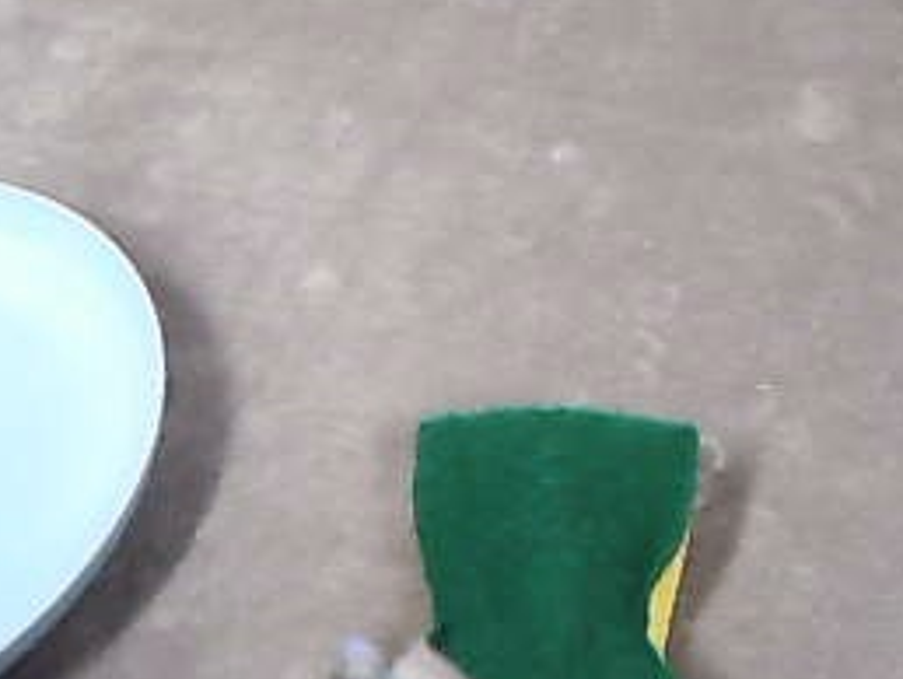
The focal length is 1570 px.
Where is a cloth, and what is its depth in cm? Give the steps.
Pixel: (558, 575)
Edge pixels: (432, 636), (666, 641)
Apparent size = √((666 - 432)² + (641 - 636)²) = 234 px
True size ≈ 5.2 cm
Depth = focal length × true size / apparent size = 1570 × 5.2 / 234 = 34.9 cm
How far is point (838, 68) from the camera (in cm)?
48.5
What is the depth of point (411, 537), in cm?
39.9
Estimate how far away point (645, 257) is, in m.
0.448
